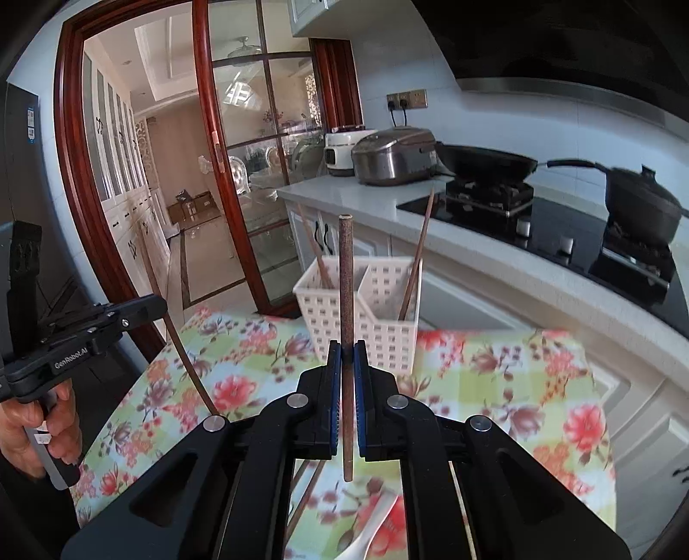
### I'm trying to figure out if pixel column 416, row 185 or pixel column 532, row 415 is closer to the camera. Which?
pixel column 532, row 415

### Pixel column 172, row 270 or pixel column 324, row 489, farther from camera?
pixel column 172, row 270

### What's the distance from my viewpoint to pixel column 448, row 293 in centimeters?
58.6 cm

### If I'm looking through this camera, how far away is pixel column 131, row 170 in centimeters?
184.3 cm

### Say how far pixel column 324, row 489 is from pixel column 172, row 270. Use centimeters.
319.9 cm

